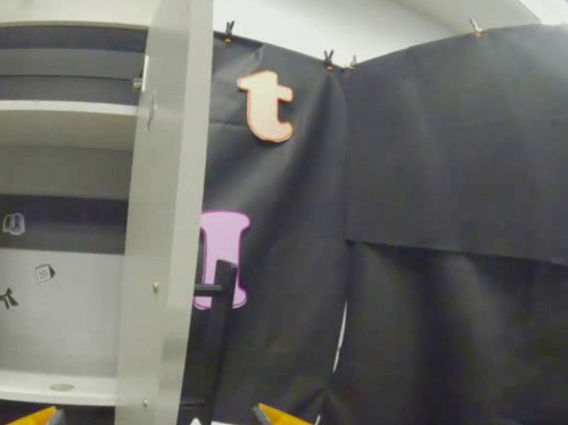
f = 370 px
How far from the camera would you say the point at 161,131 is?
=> 10.1 inches
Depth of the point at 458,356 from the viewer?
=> 34.6 inches
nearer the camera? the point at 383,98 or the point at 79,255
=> The point at 79,255
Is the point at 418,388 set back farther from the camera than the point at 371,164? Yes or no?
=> No
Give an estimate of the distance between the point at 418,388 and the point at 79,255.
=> 40.0 inches
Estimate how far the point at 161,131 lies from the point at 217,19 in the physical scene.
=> 41.9 inches
